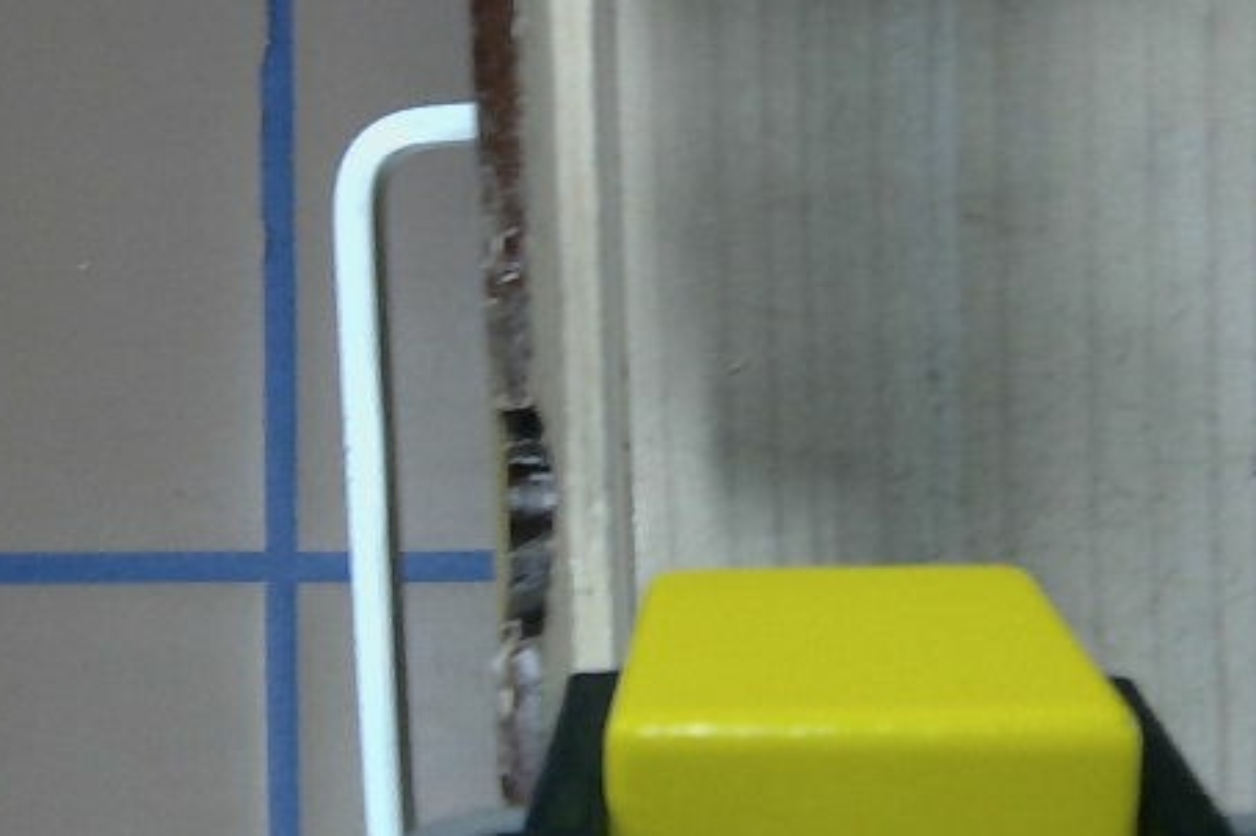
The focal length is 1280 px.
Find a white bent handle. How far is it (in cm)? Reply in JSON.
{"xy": [432, 125], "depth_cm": 39.7}
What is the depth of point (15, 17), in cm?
38.9
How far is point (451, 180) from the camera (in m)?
0.401
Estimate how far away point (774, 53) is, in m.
0.288
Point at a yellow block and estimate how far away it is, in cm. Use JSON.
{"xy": [873, 771], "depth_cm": 12.0}
